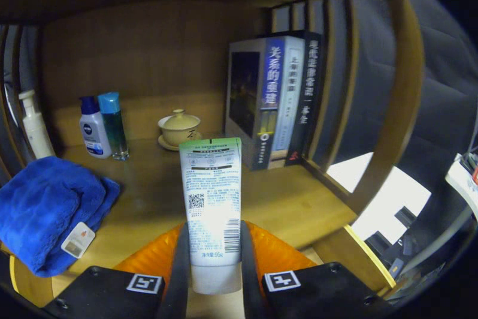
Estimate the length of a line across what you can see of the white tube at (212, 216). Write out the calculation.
True span ≈ 3.6 cm
Opposite edges: (186, 216), (241, 216)
Span in the image = 241 − 186 = 55 px
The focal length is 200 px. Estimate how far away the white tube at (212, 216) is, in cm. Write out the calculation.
Distance from the camera = focal length × true span ÷ span in the image = 200 × 3.6 ÷ 55 = 13.1 cm
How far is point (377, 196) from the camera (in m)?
0.197
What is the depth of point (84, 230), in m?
0.176
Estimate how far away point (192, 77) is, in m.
0.433
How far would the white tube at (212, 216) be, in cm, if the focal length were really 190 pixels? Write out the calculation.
Distance from the camera = focal length × true span ÷ span in the image = 190 × 3.6 ÷ 55 = 12.4 cm
